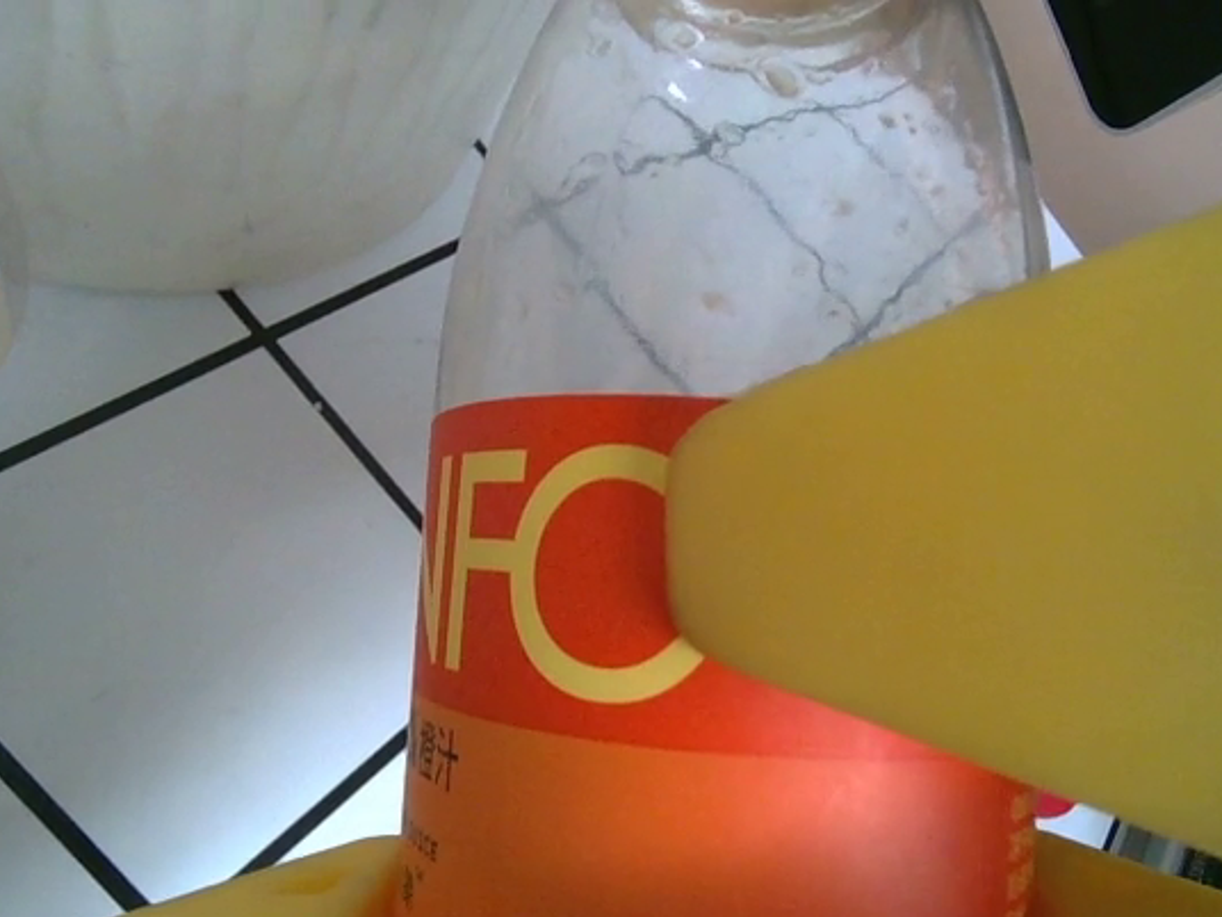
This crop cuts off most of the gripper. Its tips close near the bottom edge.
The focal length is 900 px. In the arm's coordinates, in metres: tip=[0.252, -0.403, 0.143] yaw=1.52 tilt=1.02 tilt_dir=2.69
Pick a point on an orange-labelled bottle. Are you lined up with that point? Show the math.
Orange-labelled bottle: at (689, 879)
Where the gripper would land if lowered vertically: (695, 881)
Error right in the image ~ -0.019 m
Error up in the image ~ -0.003 m
Image right, in the arm's axes = (cos(yaw), sin(yaw)) = (cos(1.52), sin(1.52)) = (0.051, 0.999)
Image up, in the arm's axes = (-sin(yaw), cos(yaw)) = (-0.999, 0.051)
Move = error right * image right + error up * image up = -0.019 * (0.051, 0.999) + (-0.003) * (-0.999, 0.051) = (0.002, -0.019) m
Goal = tip + move = (0.252, -0.403) + (0.002, -0.019) = (0.254, -0.422) m
Distance to move = sqrt(0.002**2 + (-0.019)**2) = 0.019 m
Lined up (within 0.02 m)? 0.019 < 0.02, so yes
